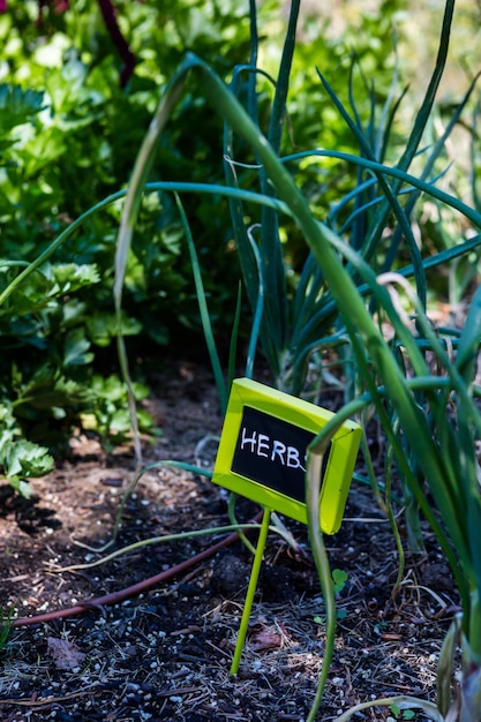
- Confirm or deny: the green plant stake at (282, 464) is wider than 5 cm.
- Yes
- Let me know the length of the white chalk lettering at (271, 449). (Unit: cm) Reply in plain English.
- Measured end to end, the white chalk lettering at (271, 449) is approximately 5.0 cm.
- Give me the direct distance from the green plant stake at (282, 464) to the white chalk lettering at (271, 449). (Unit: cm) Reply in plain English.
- The real-world distance between the green plant stake at (282, 464) and the white chalk lettering at (271, 449) is approximately 1.4 cm.
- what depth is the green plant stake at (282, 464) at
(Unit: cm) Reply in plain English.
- In this image, the depth of the green plant stake at (282, 464) is roughly 90.1 cm.
